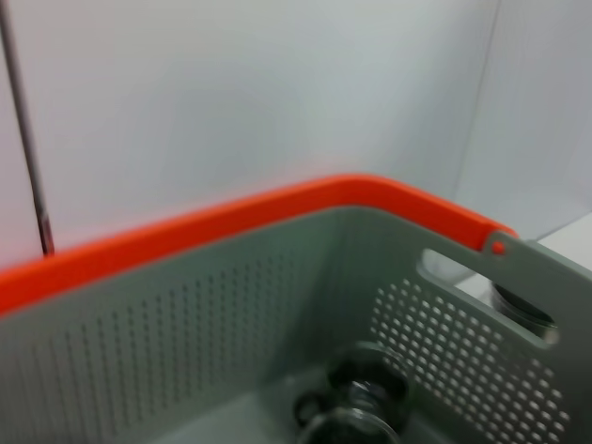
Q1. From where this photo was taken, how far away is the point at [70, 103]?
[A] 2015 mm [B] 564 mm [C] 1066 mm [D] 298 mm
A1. D

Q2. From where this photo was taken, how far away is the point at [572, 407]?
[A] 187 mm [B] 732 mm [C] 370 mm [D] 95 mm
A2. C

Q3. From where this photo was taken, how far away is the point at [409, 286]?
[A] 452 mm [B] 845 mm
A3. A

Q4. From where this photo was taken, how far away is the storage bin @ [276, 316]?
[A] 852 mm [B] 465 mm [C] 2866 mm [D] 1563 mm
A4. B

